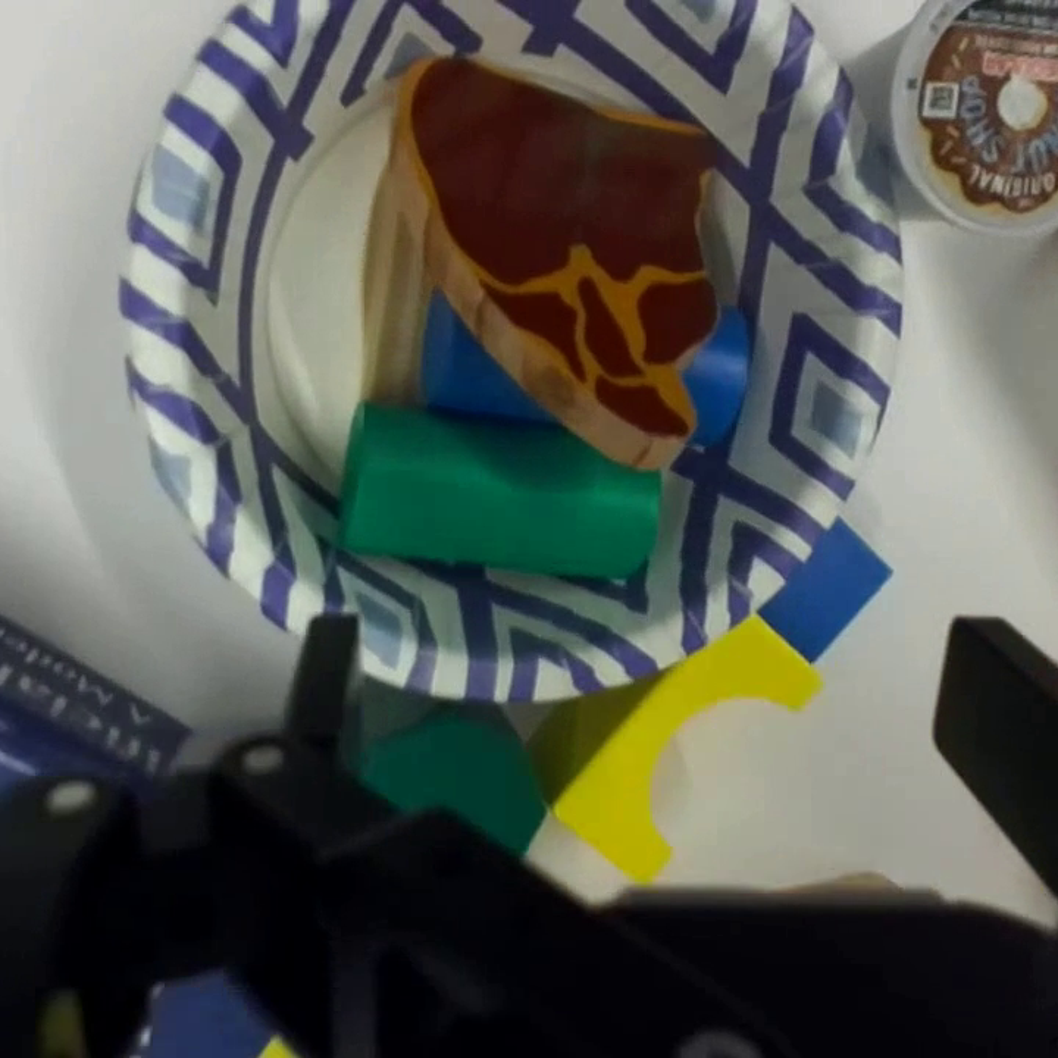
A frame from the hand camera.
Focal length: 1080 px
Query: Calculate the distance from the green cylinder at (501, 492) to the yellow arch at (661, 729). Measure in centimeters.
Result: I get 6.5 centimeters.
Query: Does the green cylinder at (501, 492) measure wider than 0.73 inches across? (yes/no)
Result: Yes.
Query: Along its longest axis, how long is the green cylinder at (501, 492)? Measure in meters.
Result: Estimated 0.065 meters.
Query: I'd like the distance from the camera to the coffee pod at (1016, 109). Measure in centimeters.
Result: Its depth is about 20.5 centimeters.
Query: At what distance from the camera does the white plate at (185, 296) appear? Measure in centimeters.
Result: The white plate at (185, 296) sits about 19.8 centimeters away.
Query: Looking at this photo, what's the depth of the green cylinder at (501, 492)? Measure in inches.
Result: 8.5 inches from the camera.
